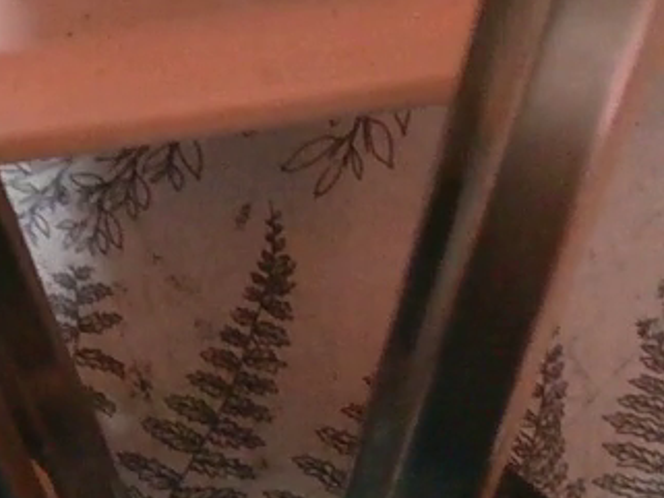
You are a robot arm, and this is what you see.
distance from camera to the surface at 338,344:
9 centimetres.
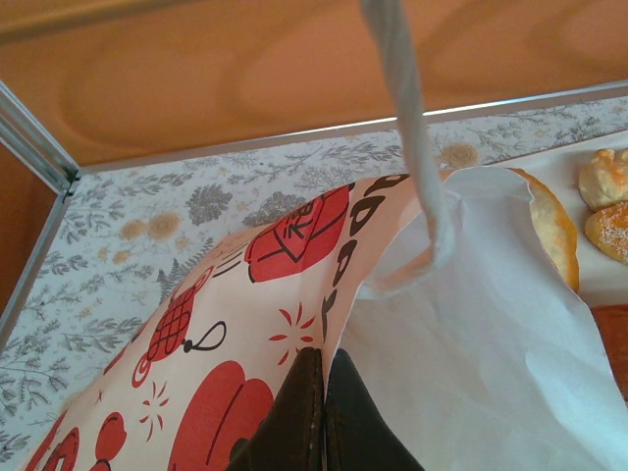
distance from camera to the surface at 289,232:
17 centimetres.
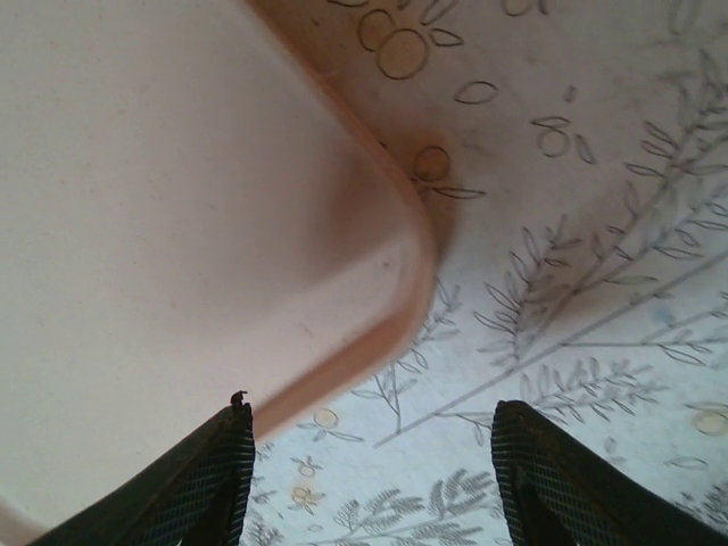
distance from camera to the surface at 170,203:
12 centimetres.
